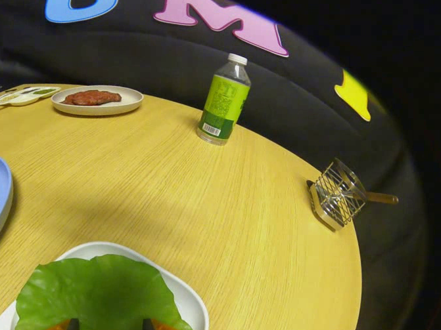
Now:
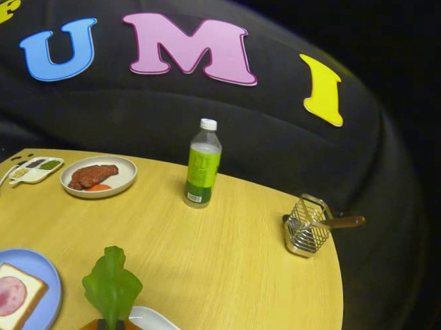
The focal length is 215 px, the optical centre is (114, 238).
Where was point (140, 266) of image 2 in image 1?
[133, 188]
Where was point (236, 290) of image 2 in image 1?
[262, 243]
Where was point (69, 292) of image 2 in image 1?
[24, 208]
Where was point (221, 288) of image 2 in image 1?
[244, 236]
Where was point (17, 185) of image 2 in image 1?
[2, 108]
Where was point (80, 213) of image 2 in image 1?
[66, 127]
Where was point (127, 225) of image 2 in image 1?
[123, 143]
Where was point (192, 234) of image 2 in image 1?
[205, 167]
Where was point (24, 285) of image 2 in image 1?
out of view
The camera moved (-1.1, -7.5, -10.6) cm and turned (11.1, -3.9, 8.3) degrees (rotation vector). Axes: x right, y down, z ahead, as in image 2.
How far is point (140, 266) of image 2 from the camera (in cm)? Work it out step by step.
In image 1: (133, 188)
Lens distortion: too large to triangulate
Estimated depth ≈ 35.6 cm
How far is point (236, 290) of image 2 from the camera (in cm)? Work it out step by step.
In image 1: (262, 243)
Lens distortion: too large to triangulate
Estimated depth ≈ 29.3 cm
